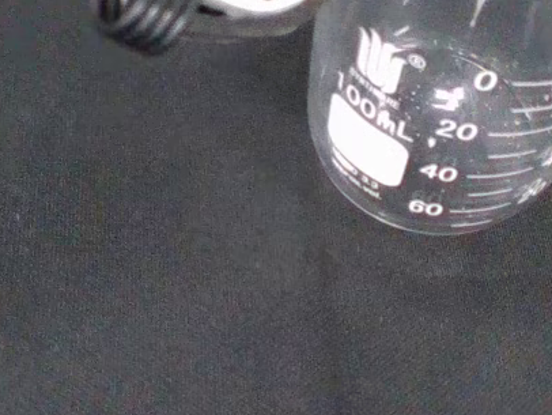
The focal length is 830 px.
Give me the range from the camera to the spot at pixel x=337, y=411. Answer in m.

0.157 meters

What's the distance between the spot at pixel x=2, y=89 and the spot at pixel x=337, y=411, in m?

0.098 meters

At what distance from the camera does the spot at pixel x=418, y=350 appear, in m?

0.168 meters

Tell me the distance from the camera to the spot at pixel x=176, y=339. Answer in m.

0.157 meters

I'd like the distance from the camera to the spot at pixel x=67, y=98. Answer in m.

0.181 meters

